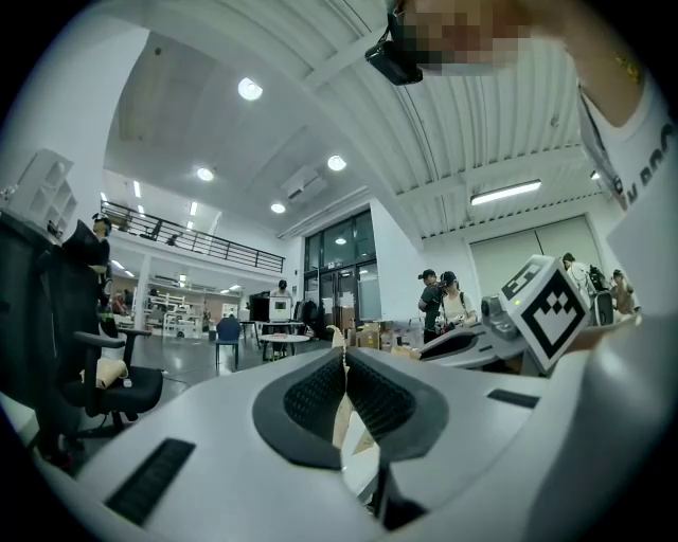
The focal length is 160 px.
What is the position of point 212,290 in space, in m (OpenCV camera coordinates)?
(-5.238, 0.903, 5.445)

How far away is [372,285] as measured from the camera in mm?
4676

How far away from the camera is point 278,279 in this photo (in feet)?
20.95

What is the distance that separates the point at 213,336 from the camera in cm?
397.6

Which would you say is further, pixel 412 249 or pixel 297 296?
pixel 297 296

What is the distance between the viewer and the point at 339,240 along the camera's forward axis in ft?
19.07

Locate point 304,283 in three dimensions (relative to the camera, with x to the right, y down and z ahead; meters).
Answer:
(-1.472, 0.596, 6.348)

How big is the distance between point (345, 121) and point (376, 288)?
13.334 feet

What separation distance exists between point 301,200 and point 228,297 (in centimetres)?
505.5

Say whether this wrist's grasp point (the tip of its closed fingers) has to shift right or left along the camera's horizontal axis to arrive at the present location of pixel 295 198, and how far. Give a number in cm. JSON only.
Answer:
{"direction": "left", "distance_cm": 165.0}

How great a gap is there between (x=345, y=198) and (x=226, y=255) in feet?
15.42

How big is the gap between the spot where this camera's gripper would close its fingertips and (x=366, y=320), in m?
4.65

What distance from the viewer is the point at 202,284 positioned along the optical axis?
195.74 inches

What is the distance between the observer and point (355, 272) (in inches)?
198.91

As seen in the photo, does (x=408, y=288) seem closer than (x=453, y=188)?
No

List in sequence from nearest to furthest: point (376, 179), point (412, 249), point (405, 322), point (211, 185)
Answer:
1. point (376, 179)
2. point (405, 322)
3. point (412, 249)
4. point (211, 185)

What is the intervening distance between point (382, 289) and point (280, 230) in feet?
18.18

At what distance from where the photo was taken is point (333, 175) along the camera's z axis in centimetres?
497.2

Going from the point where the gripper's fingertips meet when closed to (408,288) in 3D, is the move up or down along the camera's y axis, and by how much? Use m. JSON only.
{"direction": "down", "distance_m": 0.435}

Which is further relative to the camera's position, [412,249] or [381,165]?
[412,249]

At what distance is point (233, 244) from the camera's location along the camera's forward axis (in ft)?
17.88

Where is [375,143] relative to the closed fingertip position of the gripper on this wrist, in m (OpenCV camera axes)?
(0.368, -1.417, 1.340)

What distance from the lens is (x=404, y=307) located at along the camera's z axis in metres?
3.65

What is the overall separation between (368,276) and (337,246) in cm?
176.1

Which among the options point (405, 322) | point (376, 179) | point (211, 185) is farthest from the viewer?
point (211, 185)

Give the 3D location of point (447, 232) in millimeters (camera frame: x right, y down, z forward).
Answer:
(2550, -868, 3351)

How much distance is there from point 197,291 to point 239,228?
3.08m
